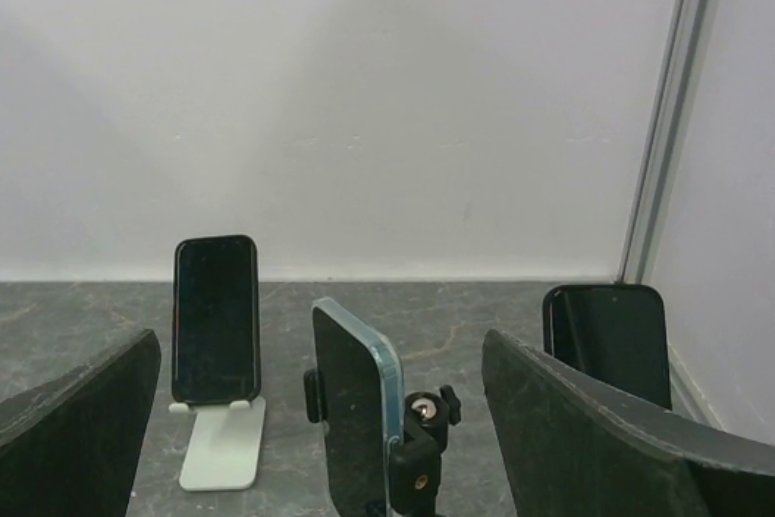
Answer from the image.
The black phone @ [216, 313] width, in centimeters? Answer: 7.4 cm
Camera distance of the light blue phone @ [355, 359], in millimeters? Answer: 272 mm
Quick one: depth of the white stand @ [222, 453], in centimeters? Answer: 51.6 cm
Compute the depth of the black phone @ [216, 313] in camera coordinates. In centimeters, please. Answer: 50.1 cm
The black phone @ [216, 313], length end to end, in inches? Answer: 5.8 in
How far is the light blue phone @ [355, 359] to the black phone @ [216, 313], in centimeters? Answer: 25.4 cm
